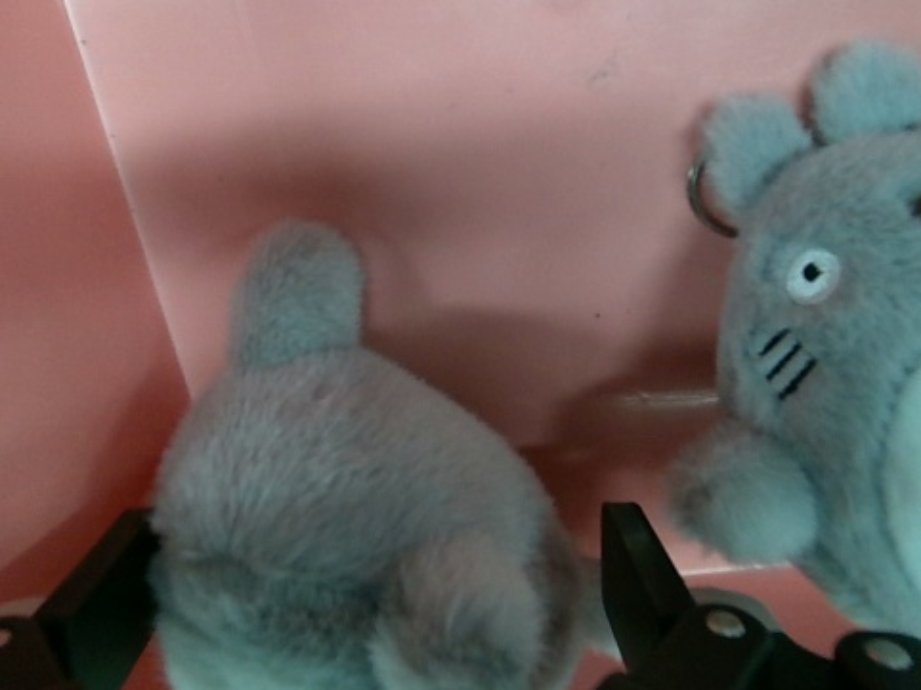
Straight-line range from the fingertips to the grey plush toy at pixel (365, 551): 4.0 cm.
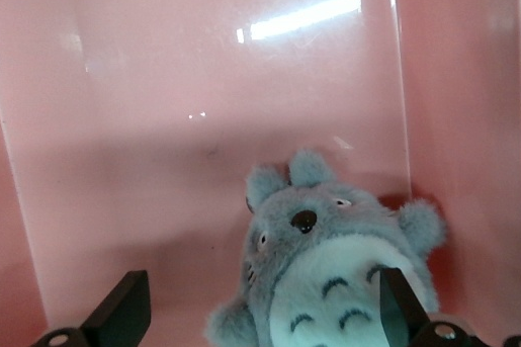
Straight-line range from the fingertips to the fluffy grey-blue plush toy at pixel (321, 239): 2.9 cm.
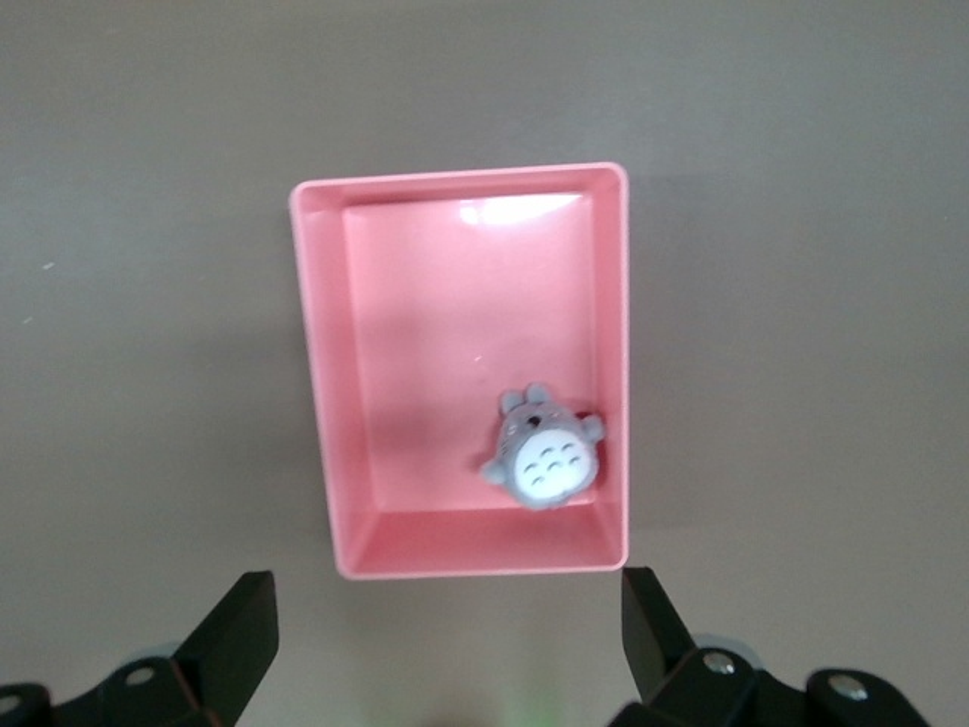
Straight-line range from the fingertips to the pink bin at pixel (456, 288): 38.8 cm.
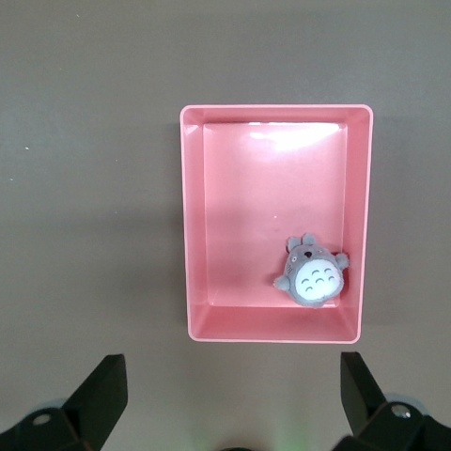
Straight-line range from the fingertips to the pink bin at pixel (272, 173): 42.3 cm.
